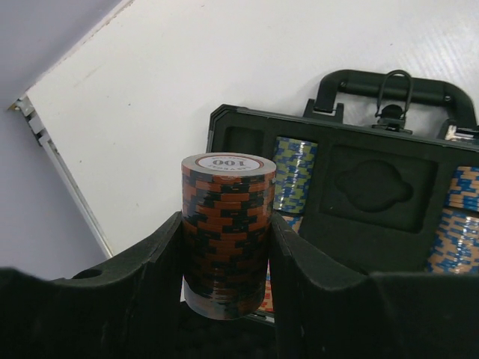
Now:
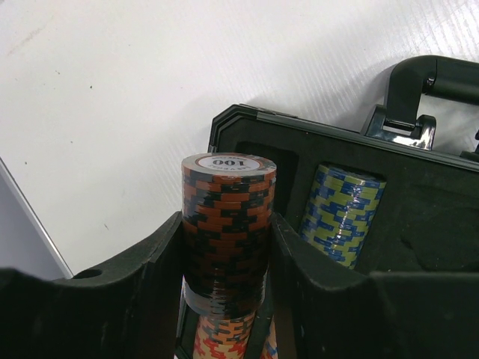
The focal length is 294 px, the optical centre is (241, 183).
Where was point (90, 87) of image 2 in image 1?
[129, 104]
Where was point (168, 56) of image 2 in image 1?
[182, 81]
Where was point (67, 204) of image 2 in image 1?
[109, 190]
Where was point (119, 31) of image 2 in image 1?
[149, 67]
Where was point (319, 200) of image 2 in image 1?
[276, 157]
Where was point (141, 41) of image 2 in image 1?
[164, 72]
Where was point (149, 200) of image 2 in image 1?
[168, 182]
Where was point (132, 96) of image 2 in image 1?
[158, 108]
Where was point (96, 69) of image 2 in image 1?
[133, 93]
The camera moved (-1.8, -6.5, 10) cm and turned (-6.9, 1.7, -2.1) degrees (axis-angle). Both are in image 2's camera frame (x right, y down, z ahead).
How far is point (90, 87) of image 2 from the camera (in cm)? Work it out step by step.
Match in image 1: (129, 104)
Lens distortion: small
Without the rotation = (129, 104) rotated by (6.9, -1.7, 2.1) degrees = (118, 59)
Disparity in x = 118 - 90 = 28 px
Pixels from centre = 118 - 241 = -123 px
Depth = (focal length * move right - pixels from centre * move ahead) / disparity = (294 * (-1.8) - (-123) * 10) / 28 = (-529.2 - (-1230)) / 28 = 700.8 / 28 = 25.0 cm
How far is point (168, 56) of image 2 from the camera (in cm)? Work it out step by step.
Match in image 1: (182, 81)
Lens distortion: small
Without the rotation = (182, 81) rotated by (6.9, -1.7, 2.1) degrees = (174, 36)
Disparity in y = 36 - 56 = -20 px
Pixels from centre = 36 - 183 = -147 px
Depth = (focal length * move down - pixels from centre * move ahead) / disparity = (294 * (-6.5) - (-147) * 10) / (-20) = (-1911 - (-1470)) / (-20) = -441 / (-20) = 22.1 cm
